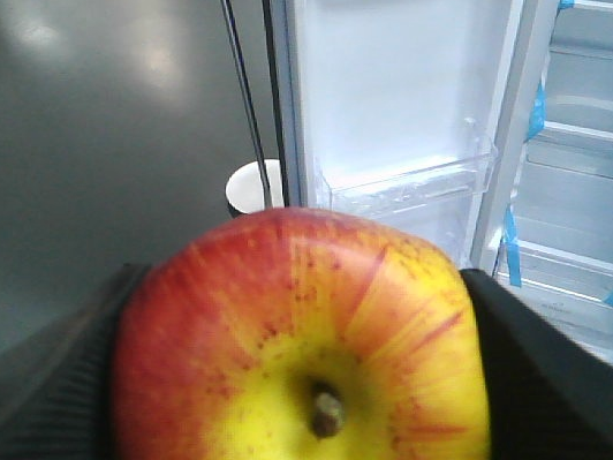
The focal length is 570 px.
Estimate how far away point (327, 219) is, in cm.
9.9
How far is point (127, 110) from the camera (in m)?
2.410
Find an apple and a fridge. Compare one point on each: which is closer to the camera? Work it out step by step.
Apple: at (305, 333), depth: about 9.1 cm
Fridge: at (473, 61), depth: about 84.4 cm
Depths: 9.1 < 84.4
Answer: apple
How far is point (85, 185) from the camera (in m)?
2.060
